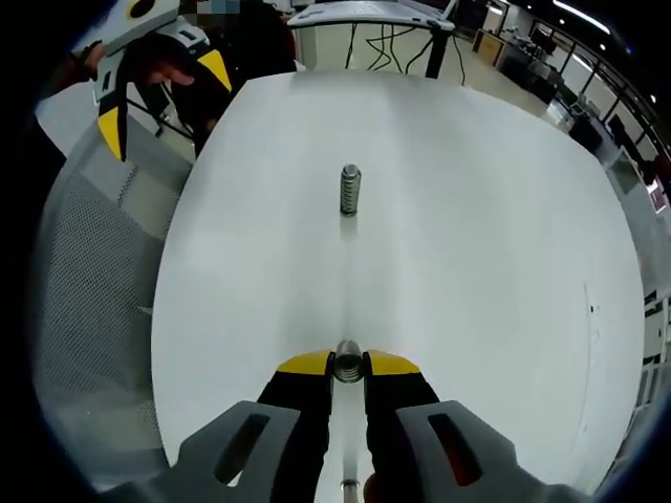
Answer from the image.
Question: Please report the distance between the lens and the surface at (350, 442). Use meters.
Answer: About 0.135 meters from the camera.

Question: At what distance from the camera does the surface at (459, 148) appear, in meters?
Answer: The camera is 0.249 meters from the surface at (459, 148).

Question: The surface at (334, 111) — depth, in meters?
Answer: The depth is 0.270 meters.

Question: I'm checking: the surface at (286, 149) further than 0.4 meters from the camera? Write 1 for yes and 0 for no.
Answer: 0

Question: How far into the scene is the surface at (303, 123), counting from the camera, in meters?
Answer: The depth is 0.260 meters.

